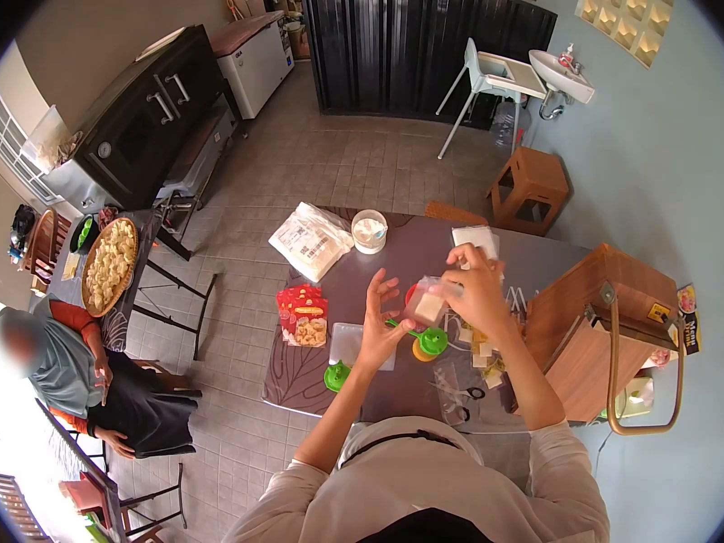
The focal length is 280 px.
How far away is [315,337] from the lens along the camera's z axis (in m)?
0.690

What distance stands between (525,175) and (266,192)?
5.340ft

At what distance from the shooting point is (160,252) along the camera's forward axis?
5.323ft

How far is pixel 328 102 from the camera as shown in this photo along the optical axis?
202.9 cm

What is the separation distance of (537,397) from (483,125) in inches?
79.98

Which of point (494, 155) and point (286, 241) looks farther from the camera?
point (494, 155)

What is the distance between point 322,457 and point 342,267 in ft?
1.754

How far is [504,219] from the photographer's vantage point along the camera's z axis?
57.13 inches

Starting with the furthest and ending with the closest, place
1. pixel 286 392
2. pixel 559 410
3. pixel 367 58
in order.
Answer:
1. pixel 367 58
2. pixel 286 392
3. pixel 559 410

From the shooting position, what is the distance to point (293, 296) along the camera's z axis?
2.412 feet

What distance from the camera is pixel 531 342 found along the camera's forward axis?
0.601m

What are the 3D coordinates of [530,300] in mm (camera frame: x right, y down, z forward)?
(478, 78, 682)

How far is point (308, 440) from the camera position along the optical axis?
13.64 inches

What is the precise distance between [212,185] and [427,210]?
5.219ft

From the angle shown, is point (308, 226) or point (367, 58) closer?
point (308, 226)

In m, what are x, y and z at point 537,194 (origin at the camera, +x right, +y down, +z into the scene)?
(0.915, -0.409, 1.209)

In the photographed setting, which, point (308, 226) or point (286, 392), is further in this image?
point (308, 226)

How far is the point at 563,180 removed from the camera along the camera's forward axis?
3.694 feet

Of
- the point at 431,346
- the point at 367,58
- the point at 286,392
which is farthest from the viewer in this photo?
the point at 367,58

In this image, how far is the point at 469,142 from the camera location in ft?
5.944

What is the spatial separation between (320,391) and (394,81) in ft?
7.118

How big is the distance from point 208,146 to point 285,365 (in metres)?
1.744

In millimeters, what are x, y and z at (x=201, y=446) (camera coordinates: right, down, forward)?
(-931, 992, 1168)
